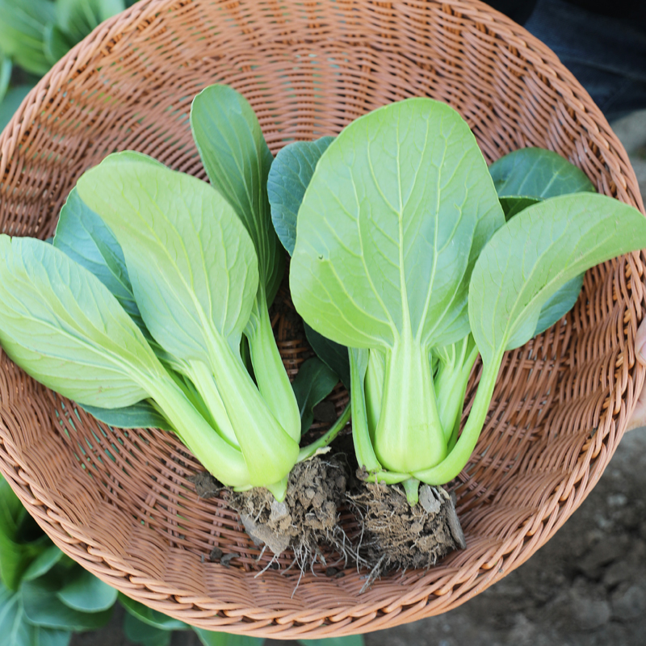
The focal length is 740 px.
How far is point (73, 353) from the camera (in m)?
0.414
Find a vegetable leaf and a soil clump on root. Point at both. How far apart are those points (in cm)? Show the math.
Vegetable leaf: at (394, 227), depth ≈ 36.3 cm
Soil clump on root: at (299, 513), depth ≈ 42.6 cm
Difference across the image ≈ 16.3 cm
Depth difference = 42.6 − 36.3 = 6.3 cm
Distance = √(difference across the image² + depth difference²) = √(16.3² + 6.3²) = 17.5 cm
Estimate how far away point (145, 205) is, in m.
0.347
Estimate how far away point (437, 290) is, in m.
0.385
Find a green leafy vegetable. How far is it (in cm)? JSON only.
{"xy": [251, 203], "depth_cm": 43.2}
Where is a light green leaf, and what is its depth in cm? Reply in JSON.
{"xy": [193, 292], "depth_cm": 38.7}
